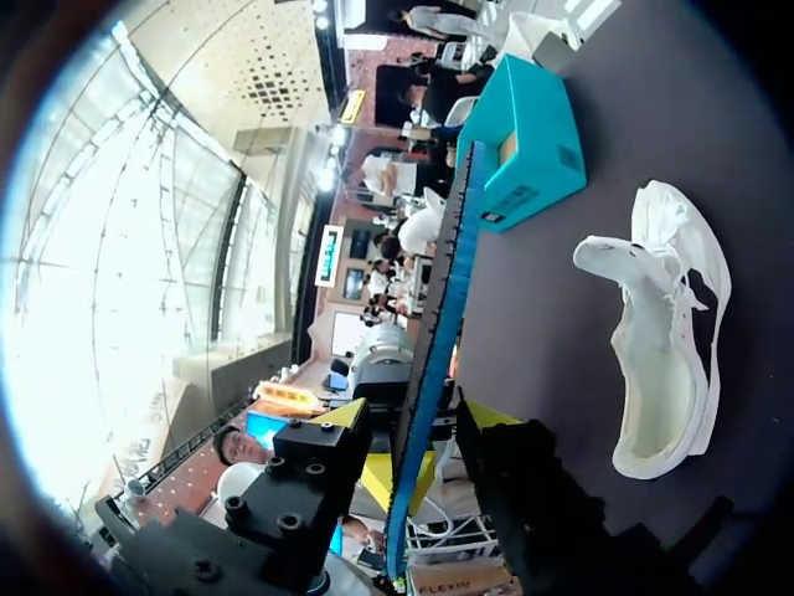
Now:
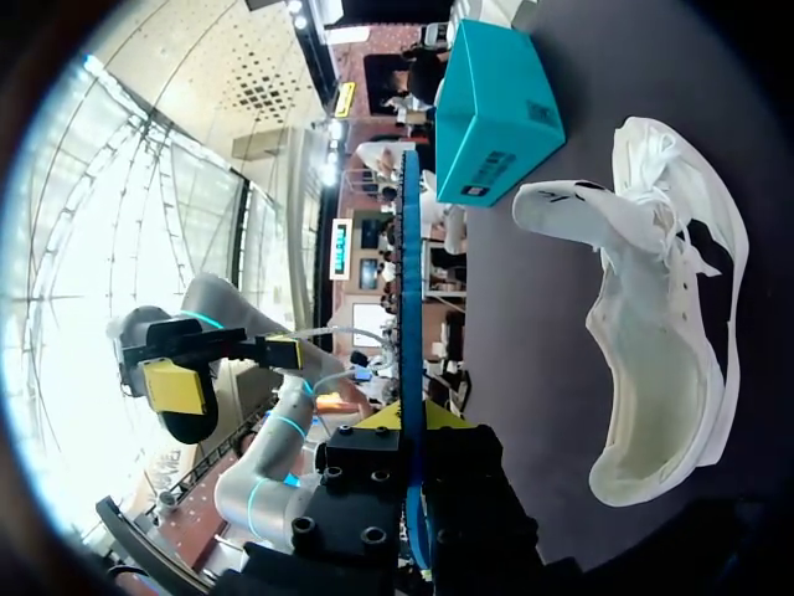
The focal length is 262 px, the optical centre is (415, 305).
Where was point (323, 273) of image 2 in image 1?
[308, 278]
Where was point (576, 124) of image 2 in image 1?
[595, 170]
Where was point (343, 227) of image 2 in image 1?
[333, 234]
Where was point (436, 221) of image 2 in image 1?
[431, 239]
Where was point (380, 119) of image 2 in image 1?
[383, 131]
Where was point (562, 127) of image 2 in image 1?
[584, 171]
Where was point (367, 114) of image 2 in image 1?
[372, 124]
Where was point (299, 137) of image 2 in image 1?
[301, 138]
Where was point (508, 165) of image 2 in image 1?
[529, 199]
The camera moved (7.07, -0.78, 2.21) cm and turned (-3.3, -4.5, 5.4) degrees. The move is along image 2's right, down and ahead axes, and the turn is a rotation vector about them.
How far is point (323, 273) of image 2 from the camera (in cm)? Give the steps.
Same point in image 1: (308, 278)
Lens distortion: small
Without the rotation = (308, 278) rotated by (3.3, 4.5, -5.4) degrees = (328, 273)
Parallax in x = 328 − 323 = 5 px, too small to triangulate
Estimated depth ≈ 676.7 cm
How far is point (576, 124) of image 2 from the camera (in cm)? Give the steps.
Same point in image 1: (595, 170)
Lens distortion: too large to triangulate
Estimated depth ≈ 24.3 cm
